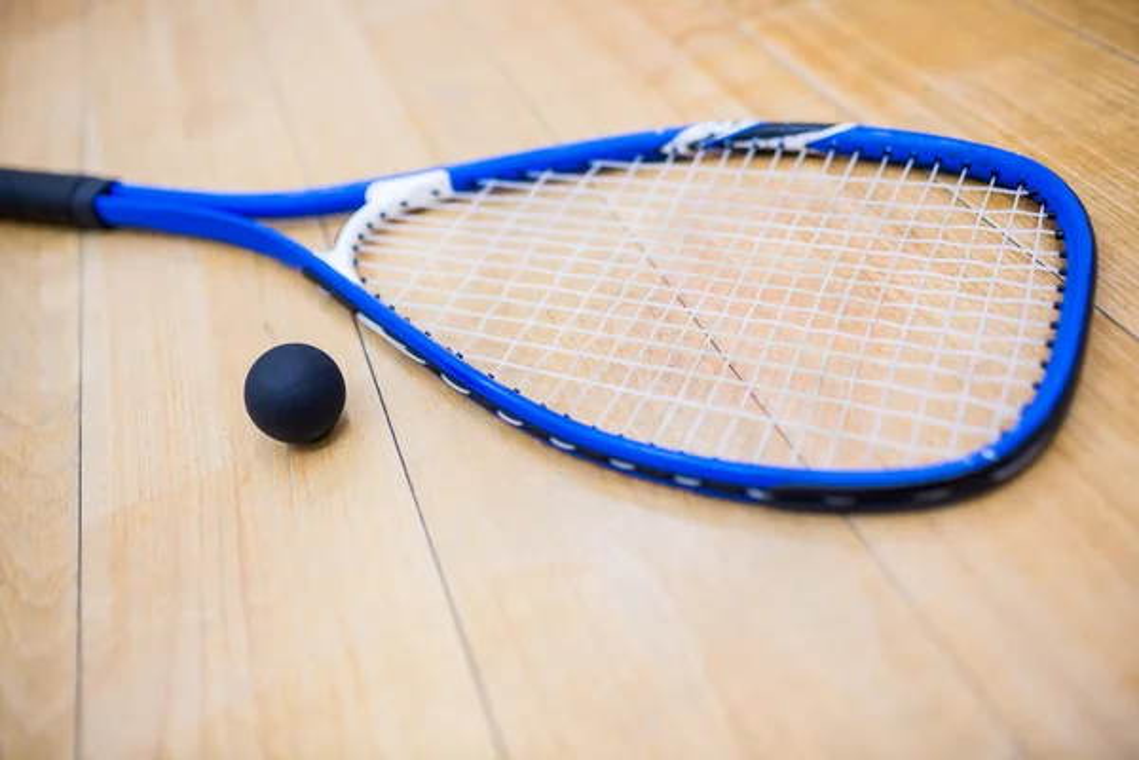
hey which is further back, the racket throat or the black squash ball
The racket throat

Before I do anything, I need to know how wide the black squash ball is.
0.040 metres

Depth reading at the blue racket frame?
0.501 metres

